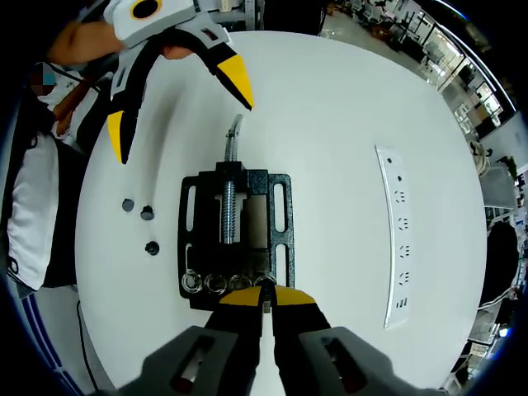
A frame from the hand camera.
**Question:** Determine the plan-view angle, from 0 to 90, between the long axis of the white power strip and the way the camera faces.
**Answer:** 4 deg.

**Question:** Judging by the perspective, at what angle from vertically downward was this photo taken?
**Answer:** 15 deg.

